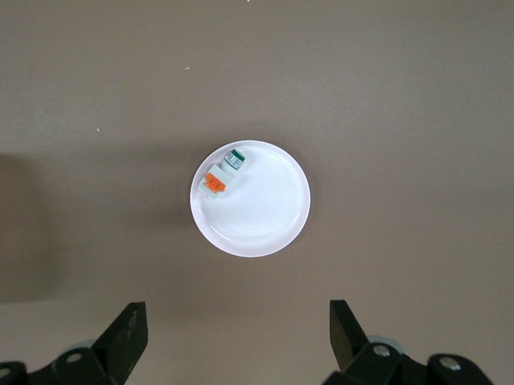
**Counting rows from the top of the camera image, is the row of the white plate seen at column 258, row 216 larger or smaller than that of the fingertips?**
smaller

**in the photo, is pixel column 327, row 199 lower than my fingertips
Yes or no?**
no

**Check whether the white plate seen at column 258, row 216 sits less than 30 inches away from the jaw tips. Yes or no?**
yes

